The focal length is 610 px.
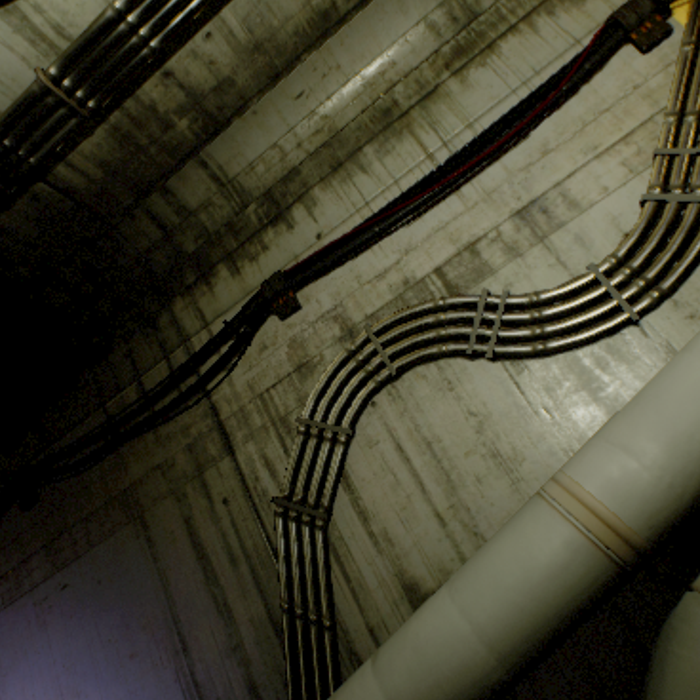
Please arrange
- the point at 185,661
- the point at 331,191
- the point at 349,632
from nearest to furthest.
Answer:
the point at 349,632 < the point at 185,661 < the point at 331,191

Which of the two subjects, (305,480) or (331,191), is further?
(331,191)

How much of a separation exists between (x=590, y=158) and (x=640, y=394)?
2168 millimetres

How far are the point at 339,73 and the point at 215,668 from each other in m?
4.68

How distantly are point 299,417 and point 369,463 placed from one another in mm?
617

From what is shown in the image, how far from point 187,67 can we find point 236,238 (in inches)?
52.2

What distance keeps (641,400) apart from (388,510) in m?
1.90

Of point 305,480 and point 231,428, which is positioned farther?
point 231,428

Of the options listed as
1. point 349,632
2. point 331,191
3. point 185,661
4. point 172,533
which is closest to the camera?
point 349,632

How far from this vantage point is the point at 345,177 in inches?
197

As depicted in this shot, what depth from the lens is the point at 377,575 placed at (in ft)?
12.8

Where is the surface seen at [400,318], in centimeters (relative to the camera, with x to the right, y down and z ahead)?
(33, -19, 434)

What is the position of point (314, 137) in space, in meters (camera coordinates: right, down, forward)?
(-0.32, -1.72, 5.22)

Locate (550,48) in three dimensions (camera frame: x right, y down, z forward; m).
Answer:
(1.38, -2.09, 4.63)

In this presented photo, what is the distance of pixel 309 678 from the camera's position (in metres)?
3.79

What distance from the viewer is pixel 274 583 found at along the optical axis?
13.6 feet

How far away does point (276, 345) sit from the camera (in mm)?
4762

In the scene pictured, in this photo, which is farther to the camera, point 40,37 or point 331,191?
point 331,191

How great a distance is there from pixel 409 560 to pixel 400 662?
1308mm

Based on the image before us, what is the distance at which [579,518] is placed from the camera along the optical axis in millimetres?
2471

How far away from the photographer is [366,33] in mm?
5016

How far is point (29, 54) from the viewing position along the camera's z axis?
12.9 feet

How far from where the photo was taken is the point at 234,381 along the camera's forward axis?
15.8 ft
